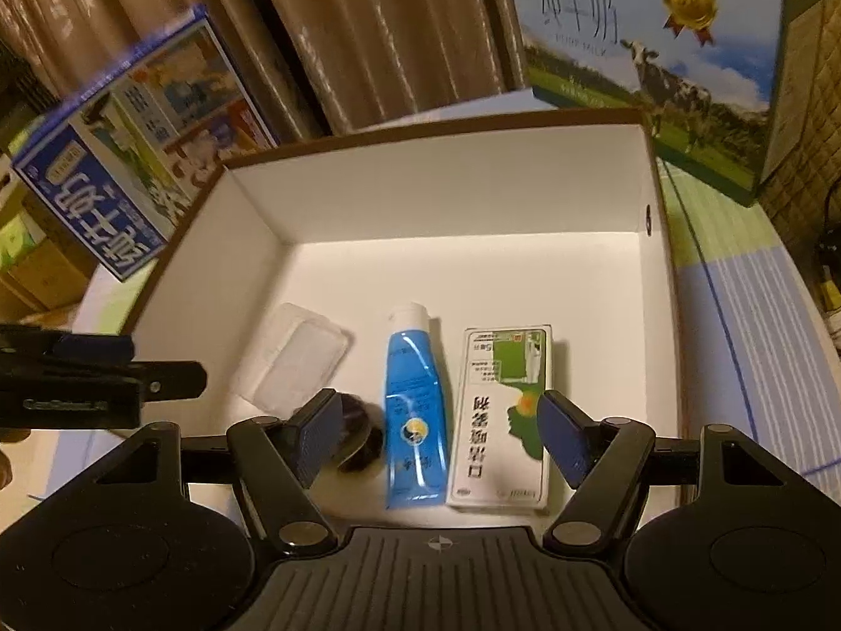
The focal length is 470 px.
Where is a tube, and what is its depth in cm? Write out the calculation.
Location: (416, 405)
Endpoints: (384, 407), (445, 405)
Apparent span = √((445 − 384)² + (407 − 405)²) = 61 px
Physical span ≈ 4.1 cm
Depth = focal length × physical span / apparent span = 470 × 4.1 / 61 = 31.6 cm
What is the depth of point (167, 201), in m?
0.481
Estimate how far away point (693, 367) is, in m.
0.275
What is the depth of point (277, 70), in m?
1.303
